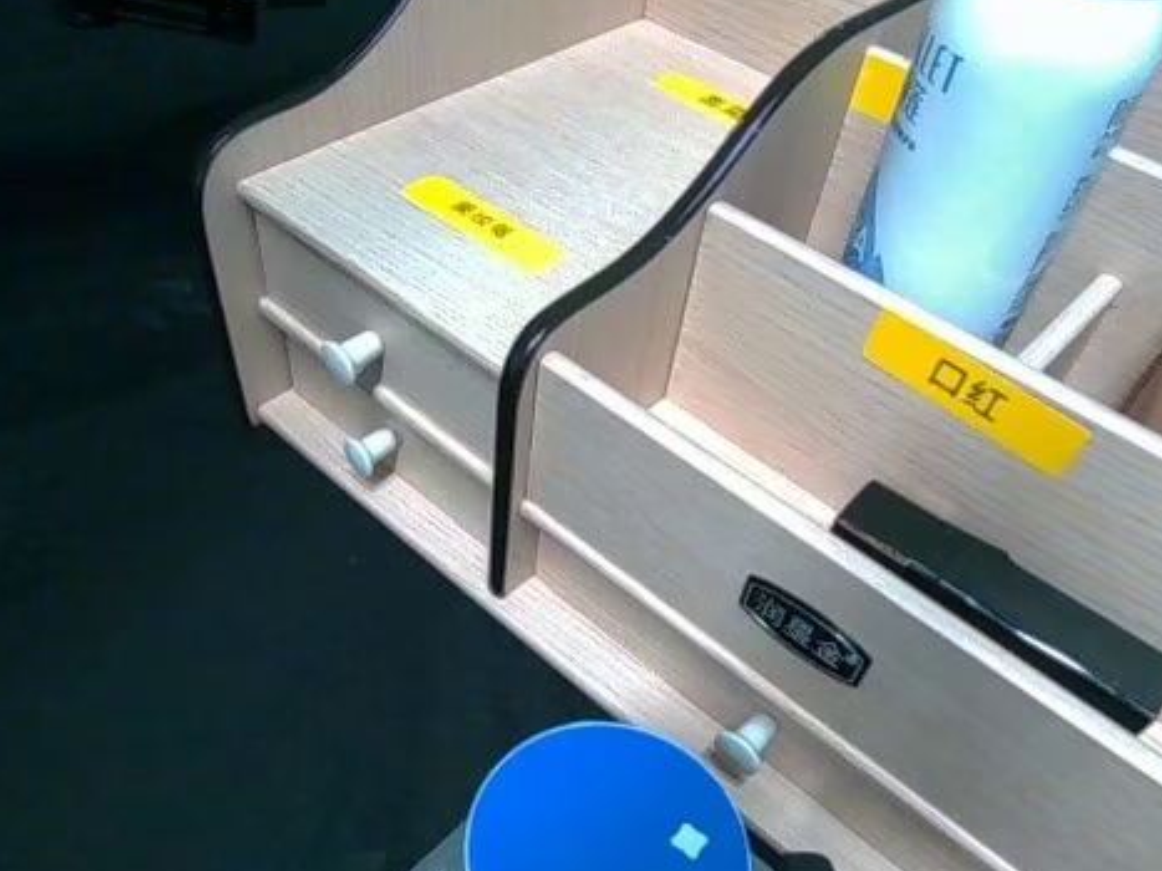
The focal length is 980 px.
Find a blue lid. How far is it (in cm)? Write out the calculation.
Pixel: (608, 844)
Edges: (466, 859), (750, 859)
Apparent size = 750 − 466 = 284 px
Real size ≈ 5.3 cm
Distance = focal length × real size / apparent size = 980 × 5.3 / 284 = 18.3 cm
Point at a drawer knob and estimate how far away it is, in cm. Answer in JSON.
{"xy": [740, 745], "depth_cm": 23.1}
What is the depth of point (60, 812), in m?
0.236
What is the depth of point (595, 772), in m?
0.192
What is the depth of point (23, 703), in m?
0.253
